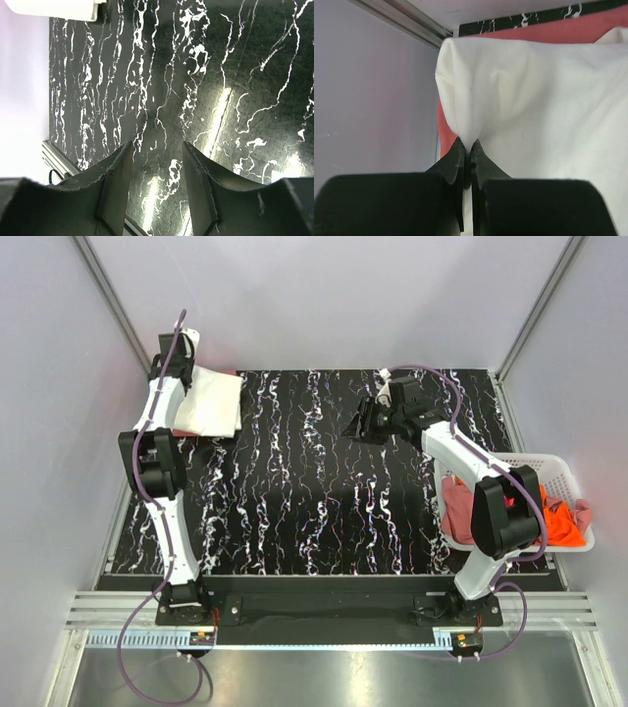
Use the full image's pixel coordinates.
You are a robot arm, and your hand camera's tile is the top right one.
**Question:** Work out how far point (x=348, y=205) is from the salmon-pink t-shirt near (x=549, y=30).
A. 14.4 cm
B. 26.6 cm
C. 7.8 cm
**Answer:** B. 26.6 cm

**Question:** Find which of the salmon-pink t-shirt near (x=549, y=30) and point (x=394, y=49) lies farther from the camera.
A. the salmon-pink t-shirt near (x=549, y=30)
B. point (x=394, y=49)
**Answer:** B. point (x=394, y=49)

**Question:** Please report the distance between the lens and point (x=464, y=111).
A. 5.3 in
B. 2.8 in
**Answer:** A. 5.3 in

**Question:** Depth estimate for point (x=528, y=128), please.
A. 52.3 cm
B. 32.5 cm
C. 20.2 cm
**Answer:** C. 20.2 cm

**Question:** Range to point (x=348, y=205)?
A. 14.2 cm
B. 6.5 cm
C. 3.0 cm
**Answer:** C. 3.0 cm

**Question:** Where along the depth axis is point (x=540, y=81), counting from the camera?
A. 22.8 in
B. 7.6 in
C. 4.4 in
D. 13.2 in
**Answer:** B. 7.6 in

